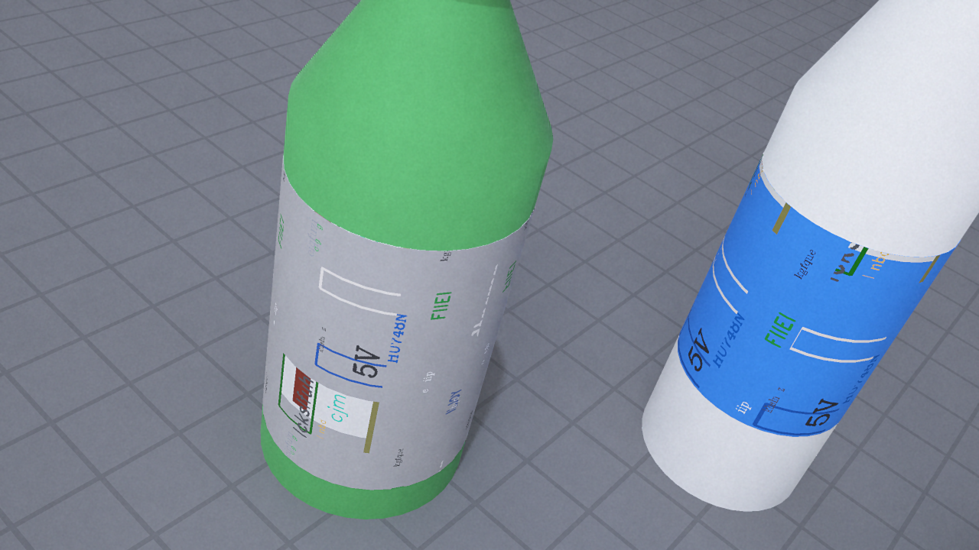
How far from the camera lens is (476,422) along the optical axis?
328 millimetres

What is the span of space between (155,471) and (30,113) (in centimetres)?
20.9

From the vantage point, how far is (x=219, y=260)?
1.198 feet

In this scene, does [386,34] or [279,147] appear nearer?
[386,34]

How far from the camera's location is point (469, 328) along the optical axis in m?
0.247

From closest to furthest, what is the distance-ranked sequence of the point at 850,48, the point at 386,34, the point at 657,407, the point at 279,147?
1. the point at 386,34
2. the point at 850,48
3. the point at 657,407
4. the point at 279,147

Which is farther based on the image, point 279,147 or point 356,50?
point 279,147

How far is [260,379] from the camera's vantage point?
1.060ft

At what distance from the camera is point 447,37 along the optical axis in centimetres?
20.5

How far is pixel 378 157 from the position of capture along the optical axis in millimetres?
209

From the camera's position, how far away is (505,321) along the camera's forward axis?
0.373 m

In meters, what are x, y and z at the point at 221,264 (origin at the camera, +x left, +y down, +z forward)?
(0.104, -0.004, 0.363)

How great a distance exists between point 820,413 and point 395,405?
0.135 meters

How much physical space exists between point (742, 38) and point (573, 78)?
17.1 centimetres

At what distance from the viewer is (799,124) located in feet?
0.833

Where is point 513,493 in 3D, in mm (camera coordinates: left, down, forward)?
(-8, 72, 308)

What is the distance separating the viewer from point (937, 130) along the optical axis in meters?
0.232

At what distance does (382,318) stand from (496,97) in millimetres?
63

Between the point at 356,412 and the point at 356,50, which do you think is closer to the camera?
the point at 356,50

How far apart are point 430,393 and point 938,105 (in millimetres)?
150

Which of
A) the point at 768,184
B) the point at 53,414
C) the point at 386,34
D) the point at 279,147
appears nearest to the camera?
the point at 386,34

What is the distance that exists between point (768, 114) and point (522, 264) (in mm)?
245

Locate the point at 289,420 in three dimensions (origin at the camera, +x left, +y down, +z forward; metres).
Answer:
(0.058, 0.042, 0.272)
